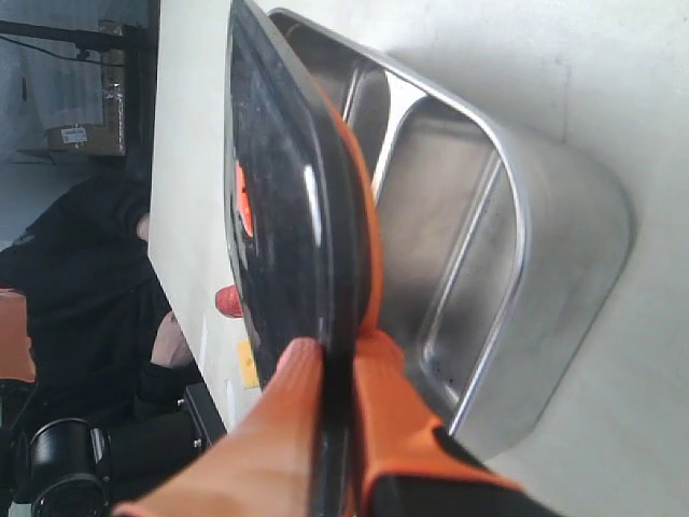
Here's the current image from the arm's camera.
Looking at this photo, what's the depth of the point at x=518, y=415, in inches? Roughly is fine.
Roughly 8 in.
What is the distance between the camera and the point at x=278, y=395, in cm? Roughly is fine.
Roughly 9 cm.
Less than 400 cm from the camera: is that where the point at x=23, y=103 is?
Yes
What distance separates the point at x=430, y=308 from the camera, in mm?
Close to 248 mm.
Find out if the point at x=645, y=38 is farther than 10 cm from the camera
Yes
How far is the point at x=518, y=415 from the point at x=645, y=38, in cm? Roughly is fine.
They're about 13 cm apart.
